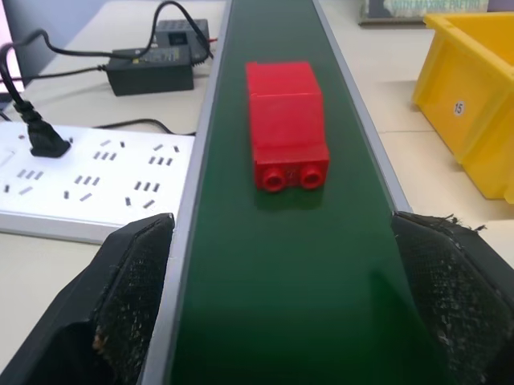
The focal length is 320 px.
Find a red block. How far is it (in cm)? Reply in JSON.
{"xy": [283, 120], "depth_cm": 13.1}
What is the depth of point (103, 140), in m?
0.239
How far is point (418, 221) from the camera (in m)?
0.084
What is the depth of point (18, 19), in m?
0.595
